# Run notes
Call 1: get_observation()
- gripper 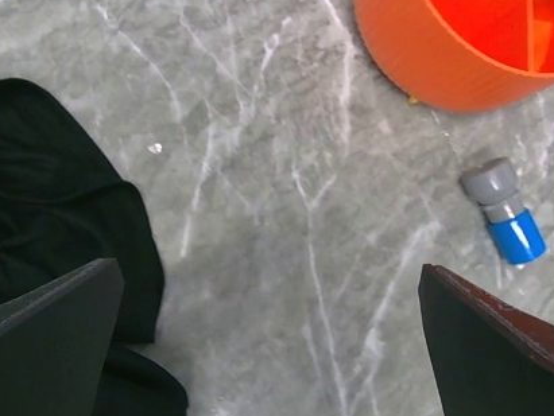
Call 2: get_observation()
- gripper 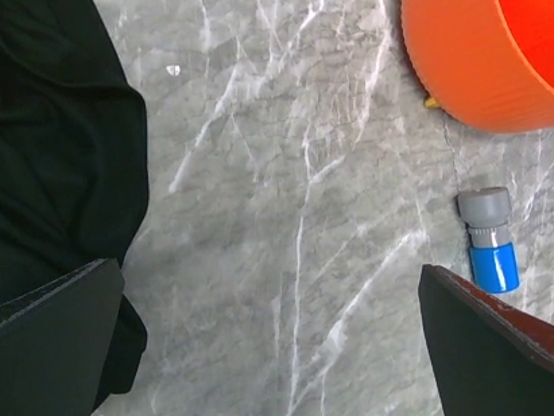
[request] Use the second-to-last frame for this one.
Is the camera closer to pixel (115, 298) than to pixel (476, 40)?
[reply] yes
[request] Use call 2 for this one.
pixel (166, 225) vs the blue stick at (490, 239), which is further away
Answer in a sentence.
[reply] Of pixel (166, 225) and the blue stick at (490, 239), the one sitting further away is the blue stick at (490, 239).
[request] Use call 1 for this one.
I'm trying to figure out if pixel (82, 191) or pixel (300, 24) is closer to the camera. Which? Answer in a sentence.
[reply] Looking at pixel (82, 191) and pixel (300, 24), the camera sits closer to pixel (82, 191).
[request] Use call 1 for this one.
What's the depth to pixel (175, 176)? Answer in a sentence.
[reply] Pixel (175, 176) has a depth from the camera of 31.7 cm.
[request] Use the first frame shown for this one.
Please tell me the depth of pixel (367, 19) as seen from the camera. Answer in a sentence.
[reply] The camera sees pixel (367, 19) at a depth of 31.5 cm.
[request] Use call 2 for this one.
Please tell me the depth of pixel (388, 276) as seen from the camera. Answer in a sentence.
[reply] From where the picture was taken, pixel (388, 276) is about 33.5 cm away.
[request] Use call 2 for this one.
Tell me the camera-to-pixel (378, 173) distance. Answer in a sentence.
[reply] Pixel (378, 173) lies at roughly 33.6 cm from the camera.
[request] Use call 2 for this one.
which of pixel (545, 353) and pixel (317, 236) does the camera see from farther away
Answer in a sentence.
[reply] Seen from the camera, of pixel (545, 353) and pixel (317, 236) the further one is pixel (317, 236).
